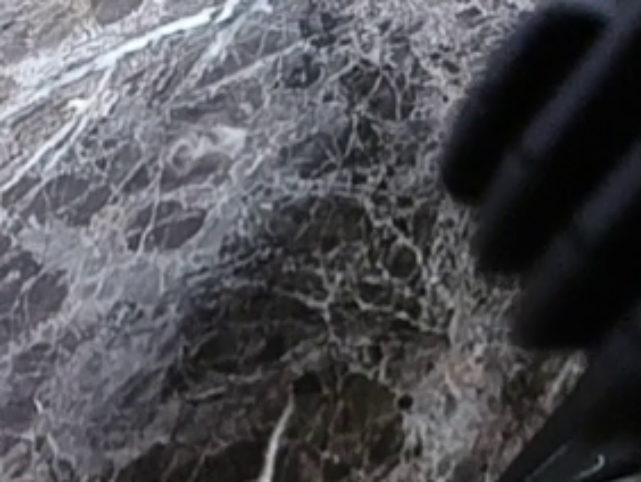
whats closer to the camera point (42, 392) or point (151, 198)
Closer: point (42, 392)
Need the closer of point (369, 28) and point (546, 476) to the camera.
Point (546, 476), by the look of it.
Are the camera and point (392, 23) separated by more than 300 mm? Yes or no?
no
Which is farther away in this picture, point (144, 14) or point (421, 464)?
Point (144, 14) is further away.
Tell me how far it is between point (546, 476) and point (369, 28).
About 136 mm.
